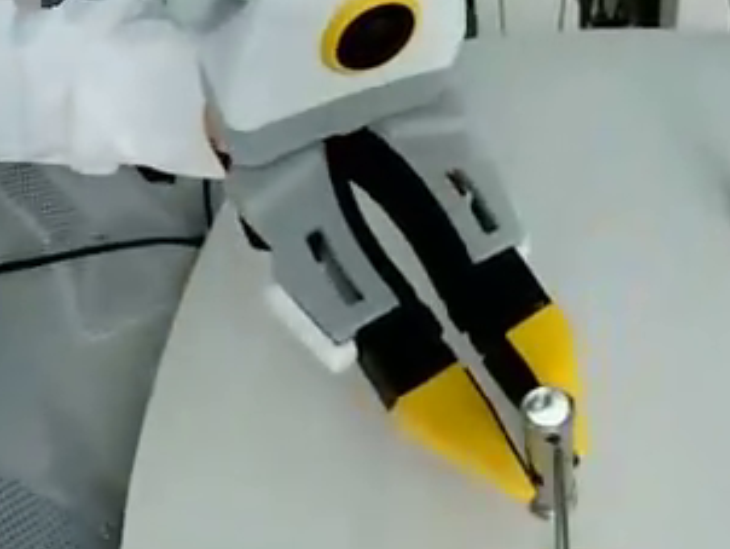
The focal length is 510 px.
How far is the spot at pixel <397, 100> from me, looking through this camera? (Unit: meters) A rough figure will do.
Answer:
approx. 0.15m
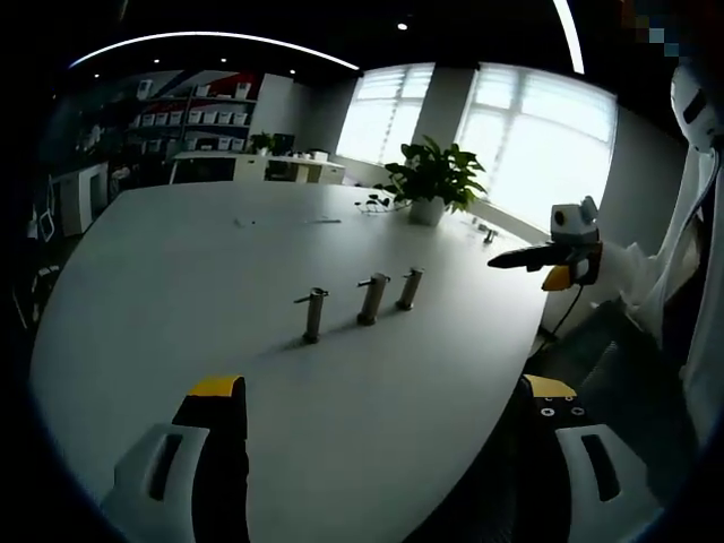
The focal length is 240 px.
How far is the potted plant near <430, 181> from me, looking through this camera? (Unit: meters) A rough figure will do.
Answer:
approx. 0.83m
